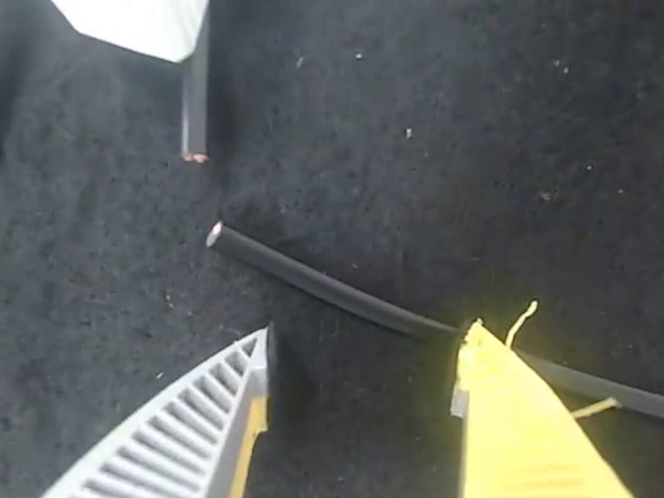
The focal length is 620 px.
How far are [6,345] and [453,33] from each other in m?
0.109

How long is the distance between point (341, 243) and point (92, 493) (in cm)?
6.5

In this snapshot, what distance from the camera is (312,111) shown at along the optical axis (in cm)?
12.5

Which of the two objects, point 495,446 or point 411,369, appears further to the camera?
point 411,369

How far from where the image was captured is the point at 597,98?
0.428 ft

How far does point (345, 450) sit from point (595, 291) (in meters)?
0.063

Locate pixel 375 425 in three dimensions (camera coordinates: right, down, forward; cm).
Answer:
(0.9, 3.7, 13.1)

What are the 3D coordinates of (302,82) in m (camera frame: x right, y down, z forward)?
(-0.006, -0.033, 0.125)

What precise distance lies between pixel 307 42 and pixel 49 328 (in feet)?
0.249

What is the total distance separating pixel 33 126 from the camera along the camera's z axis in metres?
0.120

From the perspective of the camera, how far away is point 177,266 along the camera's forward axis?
0.124 m

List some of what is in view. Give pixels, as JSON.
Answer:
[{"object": "black cable", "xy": [364, 304]}]

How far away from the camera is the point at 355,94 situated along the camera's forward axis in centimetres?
12.6

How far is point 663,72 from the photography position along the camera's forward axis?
0.430ft

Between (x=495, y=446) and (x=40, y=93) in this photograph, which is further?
(x=40, y=93)

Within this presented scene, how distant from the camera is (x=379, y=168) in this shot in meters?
0.127

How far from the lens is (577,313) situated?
133mm

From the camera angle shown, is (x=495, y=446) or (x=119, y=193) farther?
(x=119, y=193)
